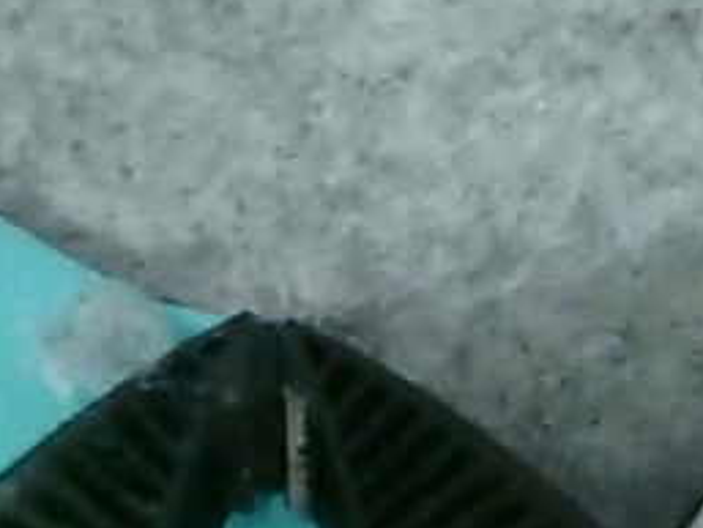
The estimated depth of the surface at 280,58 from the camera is 11.0 cm.
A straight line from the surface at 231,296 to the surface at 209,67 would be 2.2 cm long.
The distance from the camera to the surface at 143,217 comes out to 11.6 cm.
